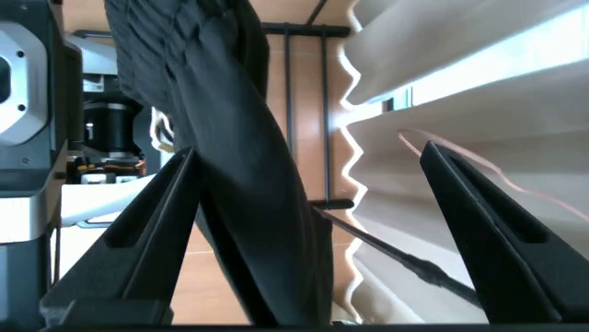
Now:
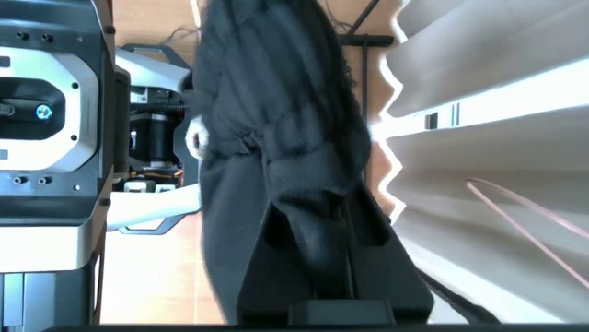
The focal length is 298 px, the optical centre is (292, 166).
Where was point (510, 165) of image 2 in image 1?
[453, 140]
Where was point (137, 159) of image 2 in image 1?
[95, 149]
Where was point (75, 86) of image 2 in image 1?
[20, 54]
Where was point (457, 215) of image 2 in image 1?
[412, 191]
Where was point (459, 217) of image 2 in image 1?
[413, 193]
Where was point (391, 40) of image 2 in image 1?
[348, 30]
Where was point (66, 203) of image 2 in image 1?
[16, 176]
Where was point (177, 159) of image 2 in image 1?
[138, 148]
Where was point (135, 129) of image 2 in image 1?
[91, 120]
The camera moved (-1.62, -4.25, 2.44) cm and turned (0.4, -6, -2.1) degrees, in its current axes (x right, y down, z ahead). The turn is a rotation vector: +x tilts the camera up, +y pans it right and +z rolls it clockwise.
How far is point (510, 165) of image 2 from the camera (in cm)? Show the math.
Match in image 1: (453, 140)
Lens distortion: small
With the camera's turn undone = (453, 140) rotated by (-0.4, 6, 2.1) degrees = (497, 147)
Parallax in y = 147 - 165 = -18 px
Pixels from centre = 147 - 166 = -19 px
Depth = (focal length * move down - pixels from centre * move ahead) / parallax = (298 * (-4.25) - (-19) * 2.44) / (-18) = (-1266.5 - (-46.36)) / (-18) = -1220.14 / (-18) = 67.8 cm
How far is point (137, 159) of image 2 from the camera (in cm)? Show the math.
Match in image 1: (95, 149)
Lens distortion: small
With the camera's turn undone = (95, 149) rotated by (-0.4, 6, 2.1) degrees = (138, 146)
Parallax in y = 146 - 159 = -13 px
Pixels from centre = 146 - 166 = -20 px
Depth = (focal length * move down - pixels from centre * move ahead) / parallax = (298 * (-4.25) - (-20) * 2.44) / (-13) = (-1266.5 - (-48.8)) / (-13) = -1217.7 / (-13) = 93.7 cm
